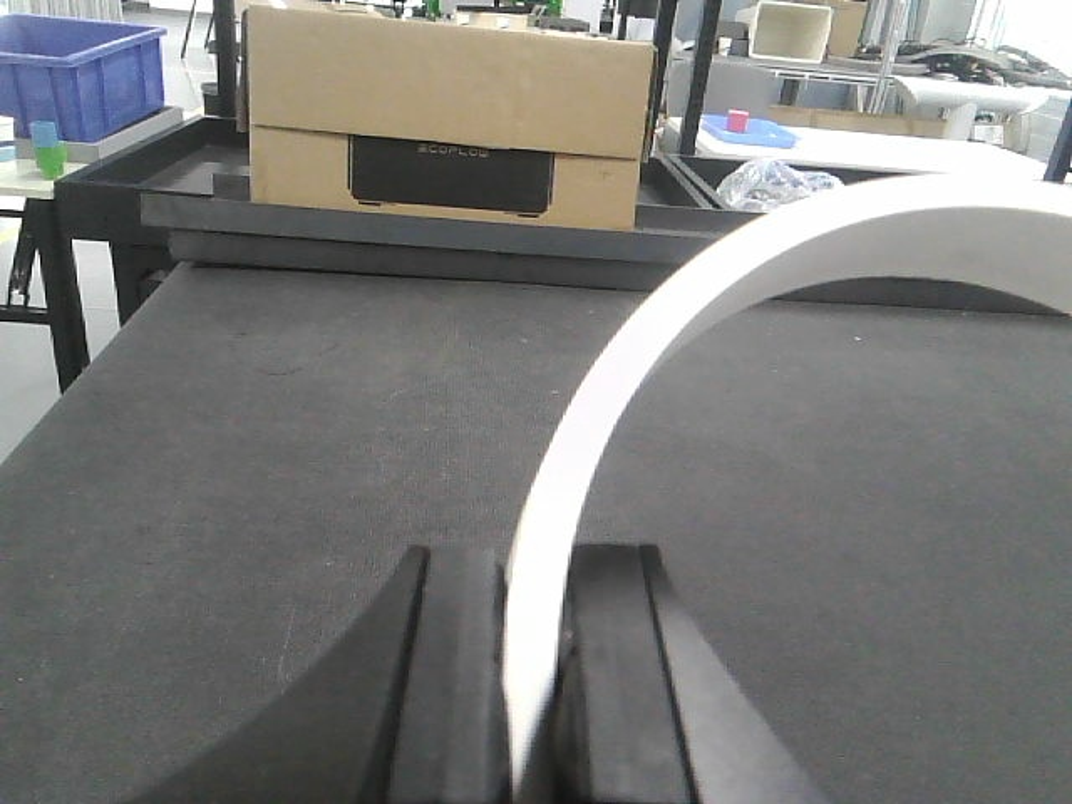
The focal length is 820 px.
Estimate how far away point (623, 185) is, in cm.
101.2
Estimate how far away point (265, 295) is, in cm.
93.7
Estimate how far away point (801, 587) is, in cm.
56.8
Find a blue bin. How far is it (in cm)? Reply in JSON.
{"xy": [76, 77], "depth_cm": 144.7}
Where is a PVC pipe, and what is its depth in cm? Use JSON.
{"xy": [637, 362], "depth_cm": 11.2}
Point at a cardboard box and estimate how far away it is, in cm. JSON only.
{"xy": [444, 111], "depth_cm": 96.0}
